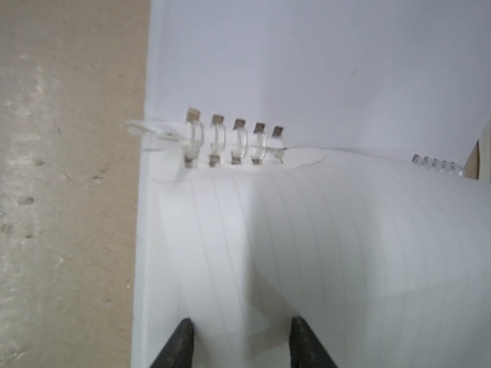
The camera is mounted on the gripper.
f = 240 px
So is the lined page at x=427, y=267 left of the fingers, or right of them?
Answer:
Right
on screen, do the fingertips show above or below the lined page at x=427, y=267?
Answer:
Below
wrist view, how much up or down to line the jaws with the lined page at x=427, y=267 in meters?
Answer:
Up 0.021 m
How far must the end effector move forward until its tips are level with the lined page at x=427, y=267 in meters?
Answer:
0.016 m
